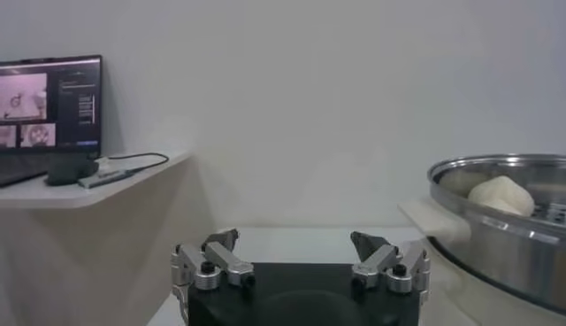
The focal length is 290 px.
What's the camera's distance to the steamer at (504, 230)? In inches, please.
10.0 in

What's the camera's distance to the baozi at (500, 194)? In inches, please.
15.4 in

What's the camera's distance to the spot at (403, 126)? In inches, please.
26.3 in

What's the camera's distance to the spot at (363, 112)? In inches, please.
26.6 in

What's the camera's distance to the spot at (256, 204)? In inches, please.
29.4 in

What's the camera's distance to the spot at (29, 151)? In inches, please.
28.6 in

